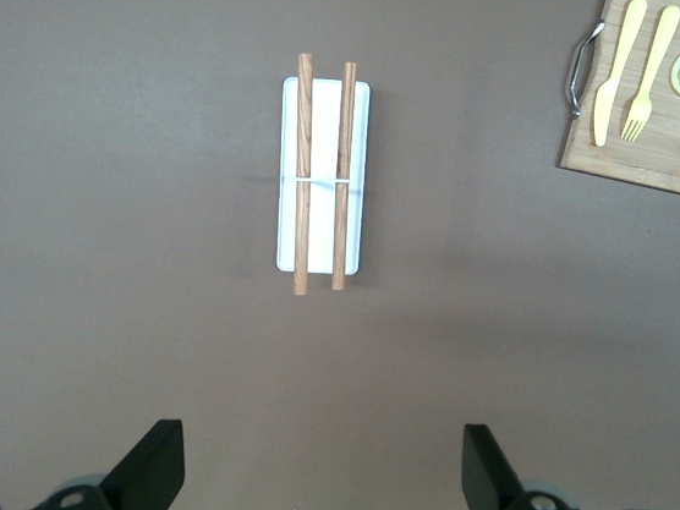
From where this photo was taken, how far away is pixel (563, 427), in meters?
around 0.667 m

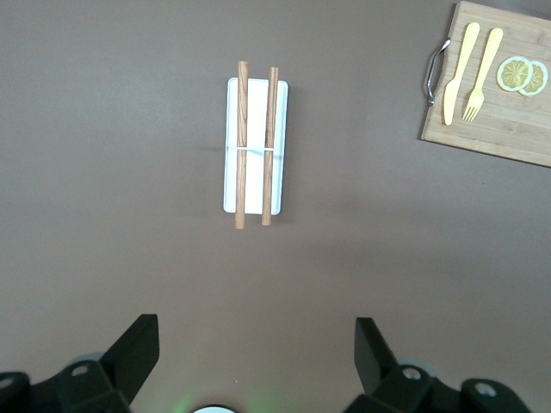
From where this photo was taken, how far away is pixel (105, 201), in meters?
around 0.620 m

